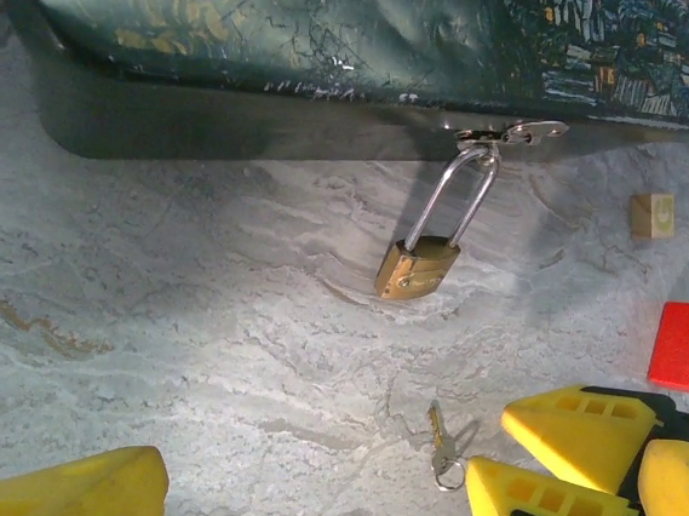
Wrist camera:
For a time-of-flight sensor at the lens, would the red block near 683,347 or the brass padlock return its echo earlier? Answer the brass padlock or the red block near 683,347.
the brass padlock
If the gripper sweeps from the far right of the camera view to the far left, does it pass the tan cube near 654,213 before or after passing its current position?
before
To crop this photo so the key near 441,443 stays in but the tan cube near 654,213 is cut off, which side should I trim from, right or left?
right
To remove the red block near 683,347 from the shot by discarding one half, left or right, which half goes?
right
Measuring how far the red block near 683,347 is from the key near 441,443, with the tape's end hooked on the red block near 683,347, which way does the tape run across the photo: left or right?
left
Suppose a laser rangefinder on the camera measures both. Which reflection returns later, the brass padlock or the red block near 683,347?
the red block
